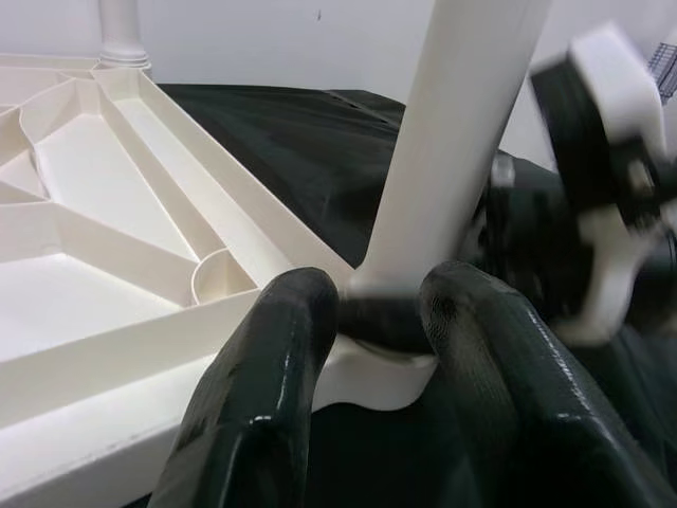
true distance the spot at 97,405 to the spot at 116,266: 9.4 cm.
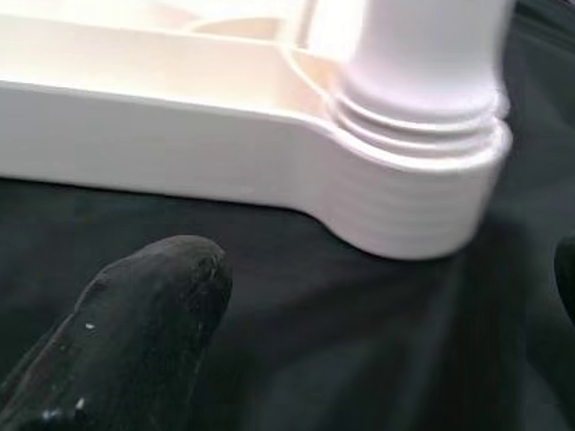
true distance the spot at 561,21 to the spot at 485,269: 28.2 cm.
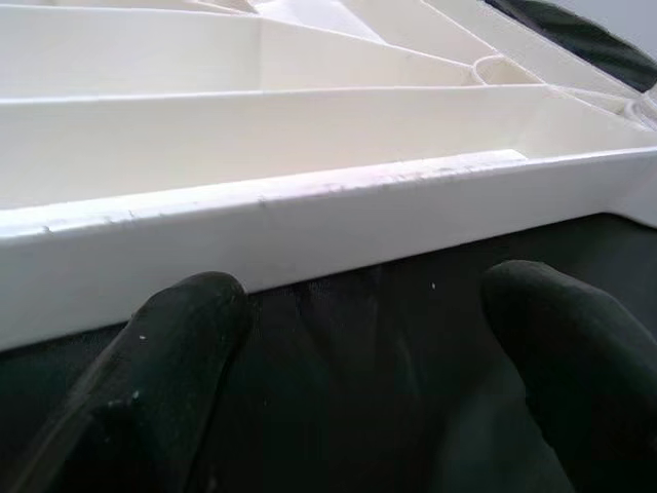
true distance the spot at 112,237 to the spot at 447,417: 8.7 cm.
